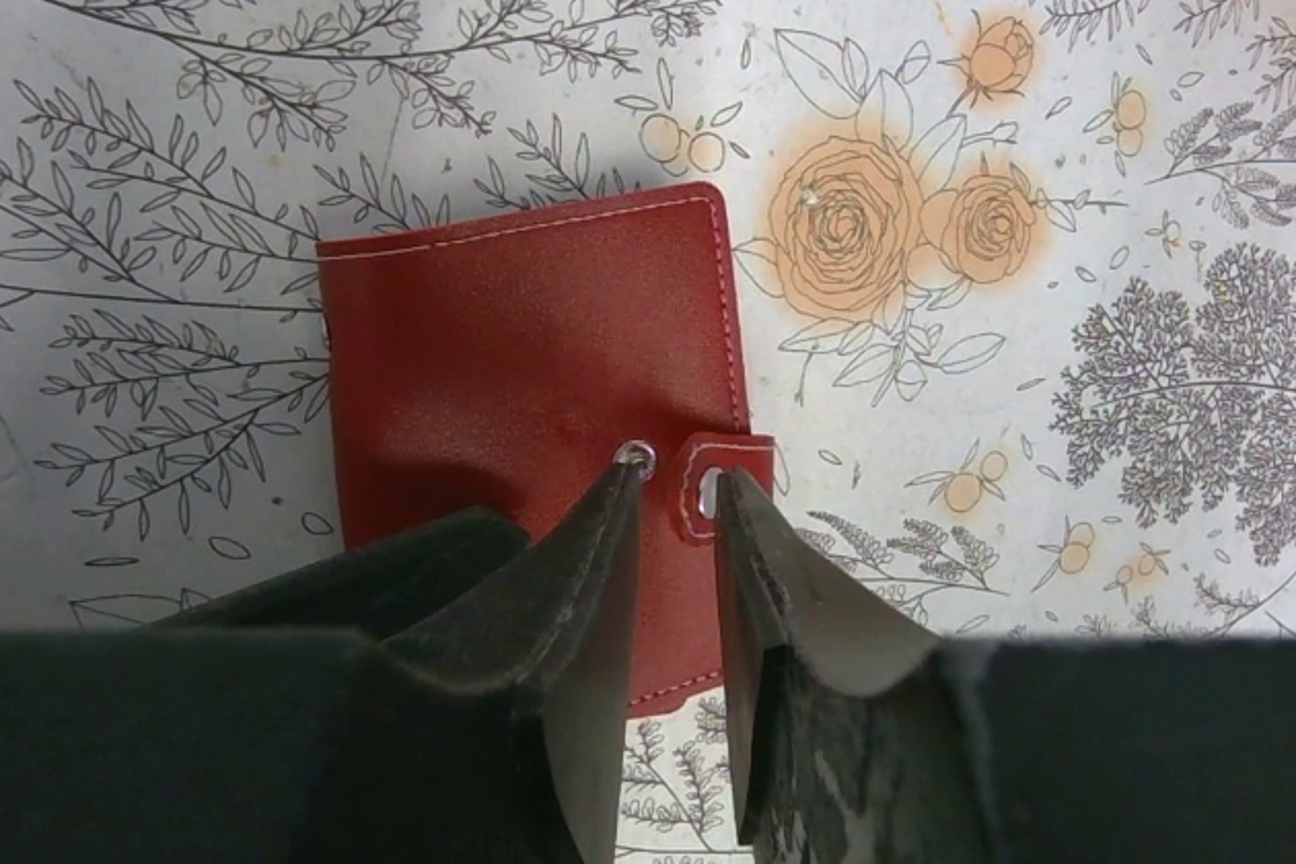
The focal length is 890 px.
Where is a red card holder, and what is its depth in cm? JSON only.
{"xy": [529, 328], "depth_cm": 16.2}
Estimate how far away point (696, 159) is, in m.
0.184
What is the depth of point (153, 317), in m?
0.152
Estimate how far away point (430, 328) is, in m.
0.156
